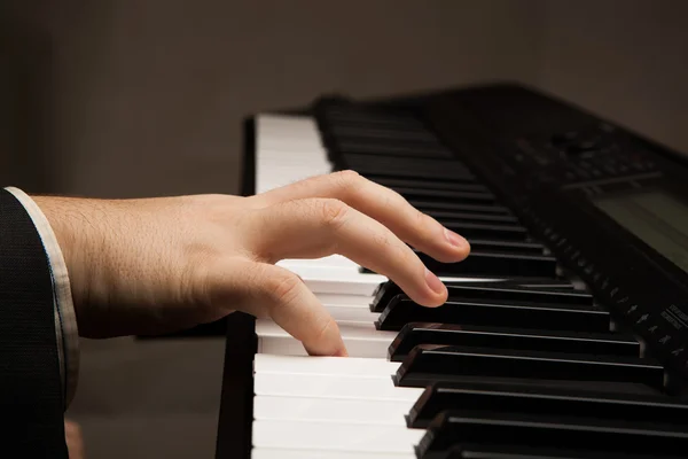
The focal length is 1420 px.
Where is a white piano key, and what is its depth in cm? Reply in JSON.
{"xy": [335, 436], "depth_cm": 41.3}
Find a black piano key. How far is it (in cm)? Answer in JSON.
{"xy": [522, 367], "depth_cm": 46.3}
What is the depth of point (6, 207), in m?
0.490
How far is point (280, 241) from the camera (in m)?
0.510
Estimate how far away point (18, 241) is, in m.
0.478
